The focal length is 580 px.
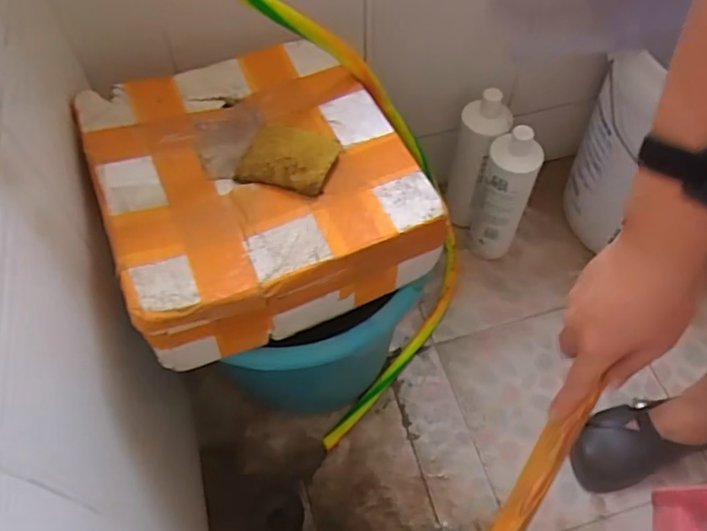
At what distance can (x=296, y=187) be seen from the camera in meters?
0.548

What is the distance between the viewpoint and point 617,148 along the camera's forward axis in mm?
839

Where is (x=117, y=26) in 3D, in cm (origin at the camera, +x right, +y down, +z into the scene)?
(-27.7, -28.1, 67.8)

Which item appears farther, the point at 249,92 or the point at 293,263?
the point at 249,92

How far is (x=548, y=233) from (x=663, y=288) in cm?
67.2

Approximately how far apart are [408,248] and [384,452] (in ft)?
1.308

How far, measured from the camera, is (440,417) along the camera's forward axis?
847mm

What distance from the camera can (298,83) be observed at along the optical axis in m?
0.625

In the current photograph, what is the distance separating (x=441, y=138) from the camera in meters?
0.963

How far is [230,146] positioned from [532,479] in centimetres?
42.2

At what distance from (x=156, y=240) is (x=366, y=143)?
225 millimetres

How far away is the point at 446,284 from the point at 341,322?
14.67 inches

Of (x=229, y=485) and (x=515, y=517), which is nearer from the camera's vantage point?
(x=515, y=517)

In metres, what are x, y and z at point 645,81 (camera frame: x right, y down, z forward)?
(0.374, -0.235, 0.740)

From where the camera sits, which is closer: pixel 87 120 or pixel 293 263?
pixel 293 263

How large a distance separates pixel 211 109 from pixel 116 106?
0.097 metres

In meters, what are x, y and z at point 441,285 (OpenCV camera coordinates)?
(0.143, 0.032, 0.935)

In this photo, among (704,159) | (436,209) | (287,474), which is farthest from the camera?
(287,474)

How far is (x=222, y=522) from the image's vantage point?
782 millimetres

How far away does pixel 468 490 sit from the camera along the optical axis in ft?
2.613

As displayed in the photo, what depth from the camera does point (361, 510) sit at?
2.610 feet

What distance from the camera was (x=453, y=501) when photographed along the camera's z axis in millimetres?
793

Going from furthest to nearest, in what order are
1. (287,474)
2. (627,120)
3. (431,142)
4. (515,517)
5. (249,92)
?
(431,142) > (287,474) > (627,120) > (249,92) > (515,517)
